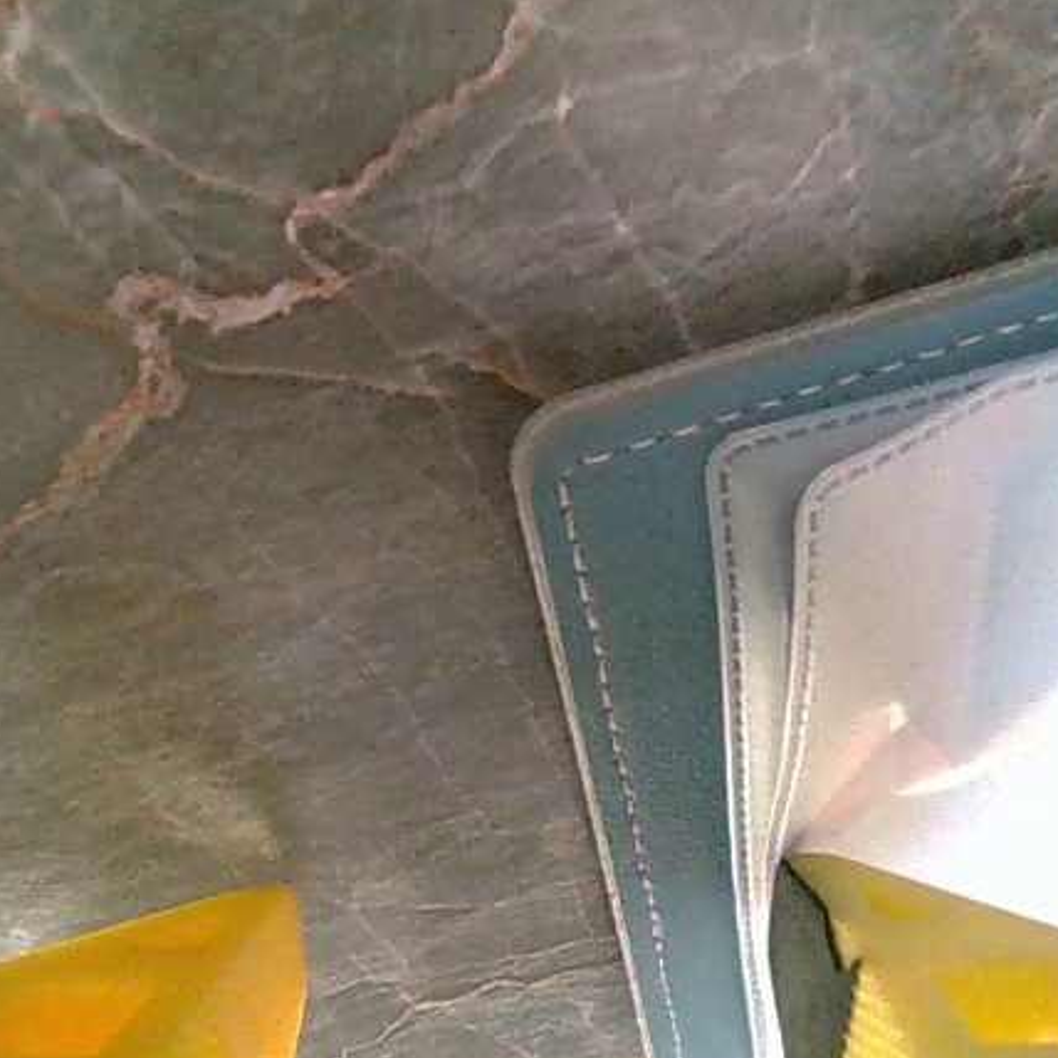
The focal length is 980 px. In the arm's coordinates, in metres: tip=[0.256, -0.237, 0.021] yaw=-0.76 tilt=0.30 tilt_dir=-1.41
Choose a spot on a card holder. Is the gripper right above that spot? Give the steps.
Card holder: pixel (658, 693)
Going straight down, the gripper lands at: (513, 829)
Gap right in the picture ~ 0.013 m
Gap up in the picture ~ 0.021 m
Picture right, in the arm's axes = (cos(yaw), sin(yaw)) = (cos(-0.76), sin(-0.76)) = (0.725, -0.689)
Picture up, in the arm's axes = (-sin(yaw), cos(yaw)) = (0.689, 0.725)
Move = gap right * picture right + gap up * picture up = 0.013 * (0.725, -0.689) + 0.021 * (0.689, 0.725) = (0.024, 0.006) m
Goal = tip + move = (0.256, -0.237) + (0.024, 0.006) = (0.280, -0.231) m
Length of the move = sqrt(0.024**2 + 0.006**2) = 0.025 m
Lined up (within 0.02 m)? 0.025 >= 0.02, so no
